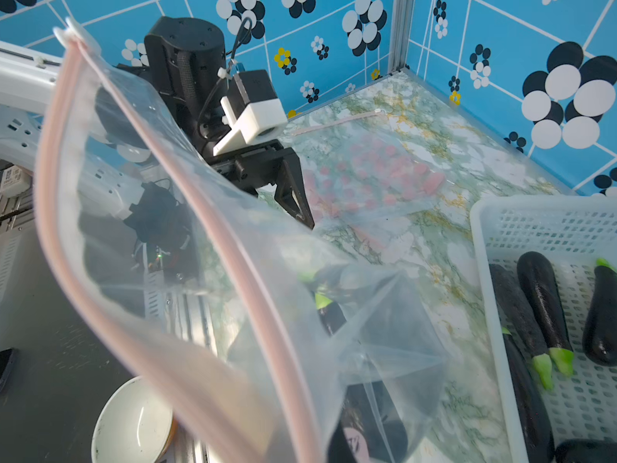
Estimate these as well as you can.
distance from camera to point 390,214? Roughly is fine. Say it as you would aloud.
Five hundred forty millimetres.
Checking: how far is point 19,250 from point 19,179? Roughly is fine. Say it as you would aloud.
Two hundred fifty-seven millimetres.
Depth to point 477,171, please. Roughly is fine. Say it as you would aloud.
Five hundred sixty-eight millimetres.
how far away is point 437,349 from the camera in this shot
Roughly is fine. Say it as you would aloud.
Four hundred seven millimetres.
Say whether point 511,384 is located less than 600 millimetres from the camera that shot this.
Yes.
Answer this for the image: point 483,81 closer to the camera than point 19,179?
Yes.
